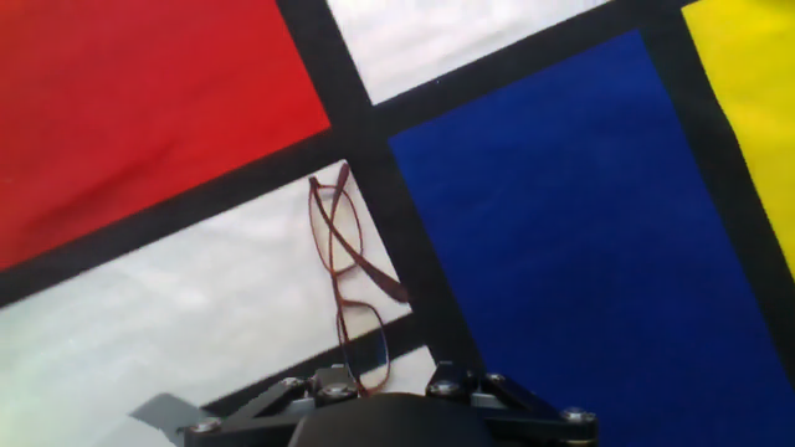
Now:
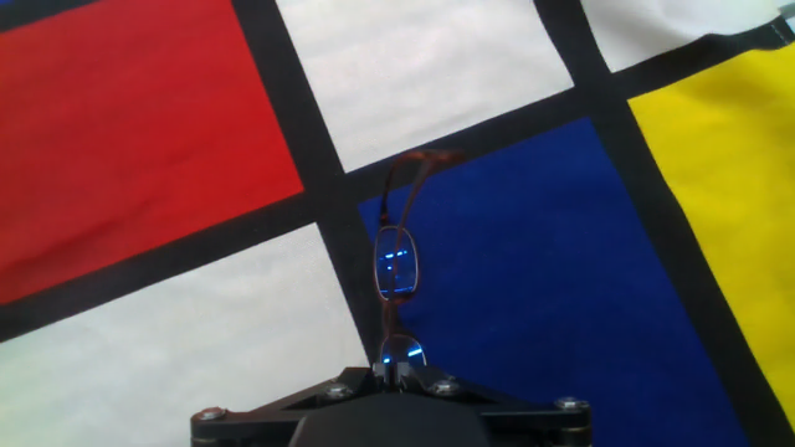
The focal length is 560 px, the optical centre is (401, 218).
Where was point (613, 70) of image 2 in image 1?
out of view
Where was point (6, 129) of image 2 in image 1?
[11, 69]
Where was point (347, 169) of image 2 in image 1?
[375, 101]
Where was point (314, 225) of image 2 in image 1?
[344, 162]
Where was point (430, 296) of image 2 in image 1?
[466, 232]
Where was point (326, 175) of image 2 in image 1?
[353, 108]
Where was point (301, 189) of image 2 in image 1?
[328, 124]
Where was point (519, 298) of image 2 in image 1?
[558, 232]
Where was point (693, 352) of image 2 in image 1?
[734, 281]
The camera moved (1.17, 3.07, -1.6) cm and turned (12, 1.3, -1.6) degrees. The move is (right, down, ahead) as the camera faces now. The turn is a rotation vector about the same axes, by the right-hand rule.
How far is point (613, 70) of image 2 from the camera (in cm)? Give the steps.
Match in image 1: out of view, so can't triangulate
Estimated depth ~ 37.5 cm
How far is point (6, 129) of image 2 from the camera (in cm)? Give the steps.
Match in image 1: (11, 69)
Lens distortion: small
Without the rotation = (11, 69) rotated by (-12, -1.3, 1.6) degrees = (8, 178)
Disparity in y = 178 - 129 = 49 px
Pixels from centre = 178 - 218 = -40 px
Depth = (focal length * move down - pixels from centre * move ahead) / disparity = (560 * 3.07 - (-40) * (-1.6)) / 49 = (1719.2 - 64) / 49 = 1655.2 / 49 = 33.8 cm
